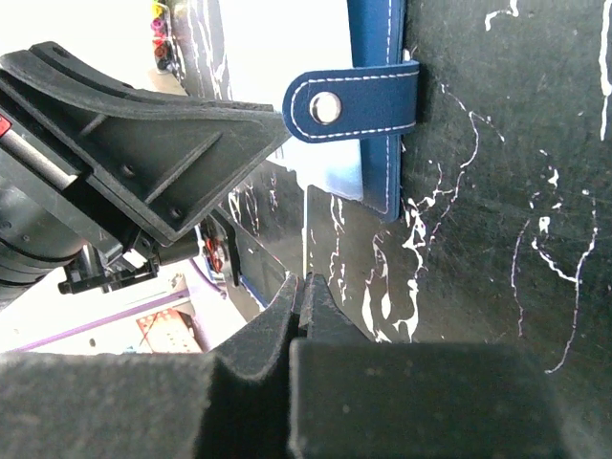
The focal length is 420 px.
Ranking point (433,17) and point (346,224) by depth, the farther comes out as point (346,224).
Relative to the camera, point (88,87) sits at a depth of 18.5 cm.
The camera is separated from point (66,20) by 60.3 cm.
